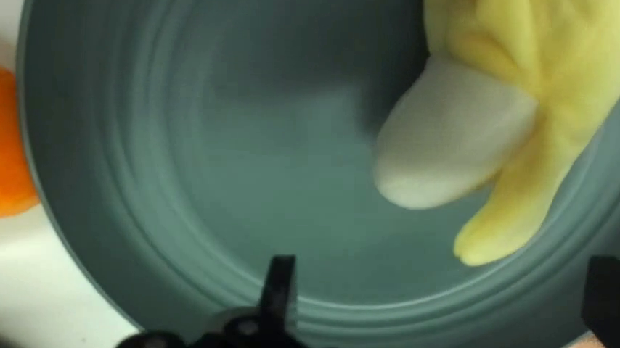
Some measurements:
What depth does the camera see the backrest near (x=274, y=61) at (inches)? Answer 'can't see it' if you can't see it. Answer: can't see it
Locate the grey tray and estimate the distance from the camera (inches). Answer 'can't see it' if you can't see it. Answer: (x=274, y=185), 8.9in
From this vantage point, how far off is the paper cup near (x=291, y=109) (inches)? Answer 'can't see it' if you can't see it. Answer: can't see it
